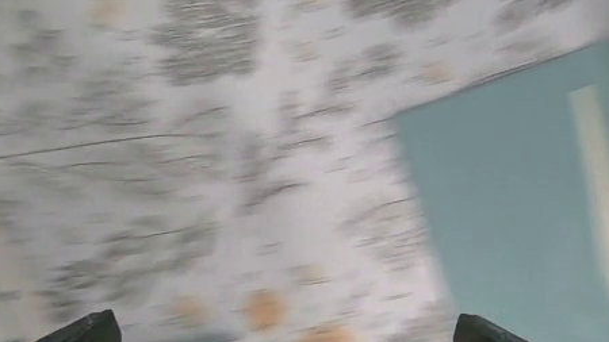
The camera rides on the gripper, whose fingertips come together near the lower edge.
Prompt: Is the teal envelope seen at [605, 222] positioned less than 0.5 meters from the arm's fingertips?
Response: Yes

